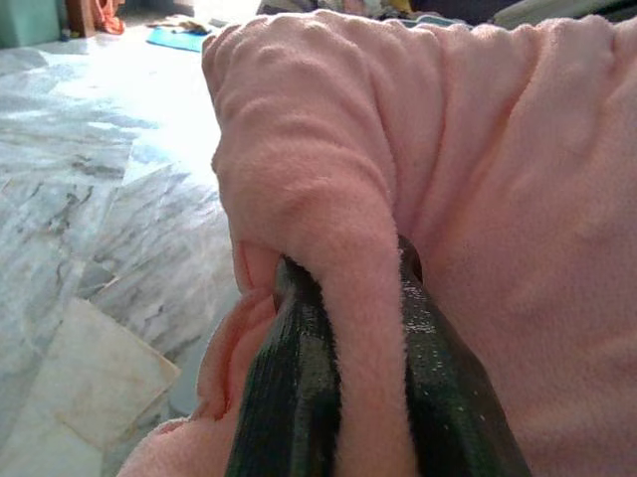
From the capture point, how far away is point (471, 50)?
0.119 metres

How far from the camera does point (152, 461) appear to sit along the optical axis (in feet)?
0.267

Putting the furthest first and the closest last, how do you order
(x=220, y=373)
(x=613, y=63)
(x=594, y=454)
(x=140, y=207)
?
1. (x=140, y=207)
2. (x=613, y=63)
3. (x=220, y=373)
4. (x=594, y=454)

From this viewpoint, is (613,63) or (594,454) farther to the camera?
(613,63)

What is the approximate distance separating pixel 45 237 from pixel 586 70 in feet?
4.207

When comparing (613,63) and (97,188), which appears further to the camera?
(97,188)

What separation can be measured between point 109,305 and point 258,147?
1033 millimetres

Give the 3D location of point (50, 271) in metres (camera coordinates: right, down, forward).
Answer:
(-0.677, 0.081, 1.019)

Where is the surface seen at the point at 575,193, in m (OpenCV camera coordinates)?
(0.061, -0.011, 0.098)

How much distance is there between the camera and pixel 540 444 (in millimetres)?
75

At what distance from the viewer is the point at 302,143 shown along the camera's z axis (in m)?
0.083

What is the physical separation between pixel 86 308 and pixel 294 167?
1056 mm

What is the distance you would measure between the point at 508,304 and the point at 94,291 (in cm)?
109.2

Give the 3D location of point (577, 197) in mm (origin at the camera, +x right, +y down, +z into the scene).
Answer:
(61, -10, 97)

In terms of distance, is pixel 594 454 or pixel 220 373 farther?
pixel 220 373

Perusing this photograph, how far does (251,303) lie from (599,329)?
0.075 metres

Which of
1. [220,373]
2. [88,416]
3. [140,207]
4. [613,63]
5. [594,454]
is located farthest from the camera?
[140,207]

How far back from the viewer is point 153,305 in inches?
39.38

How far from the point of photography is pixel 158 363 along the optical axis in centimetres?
89.5

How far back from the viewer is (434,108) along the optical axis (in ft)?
0.369

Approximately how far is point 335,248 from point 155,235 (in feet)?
3.998

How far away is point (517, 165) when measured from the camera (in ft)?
0.348

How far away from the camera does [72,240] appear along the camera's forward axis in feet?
3.626
